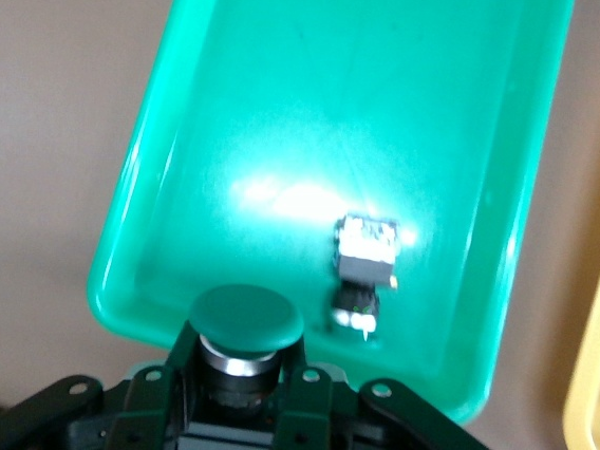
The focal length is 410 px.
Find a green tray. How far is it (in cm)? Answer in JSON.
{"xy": [334, 79], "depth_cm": 28.8}
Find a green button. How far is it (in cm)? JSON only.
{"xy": [246, 318], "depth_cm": 13.7}
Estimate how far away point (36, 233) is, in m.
0.285
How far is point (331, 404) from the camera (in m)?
0.107
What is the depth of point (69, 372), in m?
0.275
